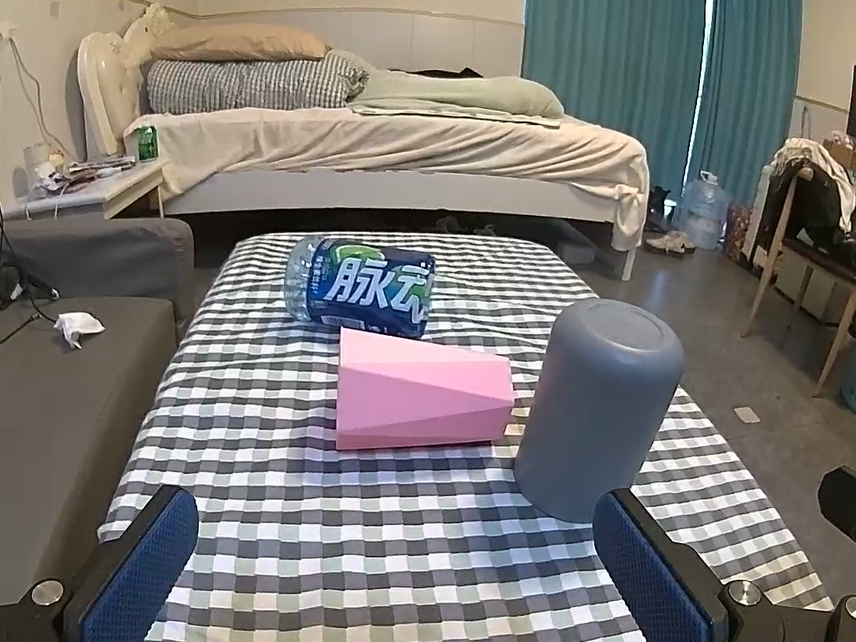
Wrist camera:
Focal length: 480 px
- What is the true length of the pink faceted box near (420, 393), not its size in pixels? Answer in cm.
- That's around 9.5 centimeters.
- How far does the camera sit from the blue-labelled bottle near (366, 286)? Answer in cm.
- About 35.1 centimeters.
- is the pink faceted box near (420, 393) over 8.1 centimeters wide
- No.
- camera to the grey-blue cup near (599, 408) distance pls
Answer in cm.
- Somewhere near 19.8 centimeters.
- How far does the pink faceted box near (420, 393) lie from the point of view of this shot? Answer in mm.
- Roughly 248 millimeters from the viewpoint.
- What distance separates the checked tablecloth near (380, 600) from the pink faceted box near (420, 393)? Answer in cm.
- Somewhere around 10.6 centimeters.
